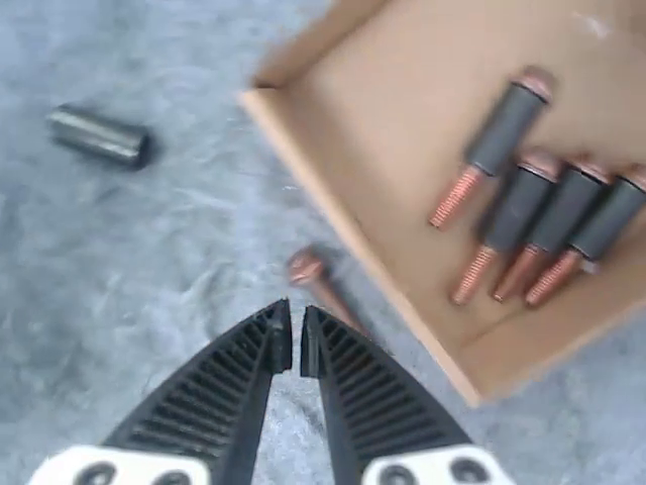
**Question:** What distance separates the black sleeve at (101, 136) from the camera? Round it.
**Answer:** About 20 centimeters.

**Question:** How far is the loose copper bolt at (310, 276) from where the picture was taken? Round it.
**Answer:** Maybe 21 centimeters.

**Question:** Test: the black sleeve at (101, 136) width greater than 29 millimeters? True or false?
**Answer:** False.

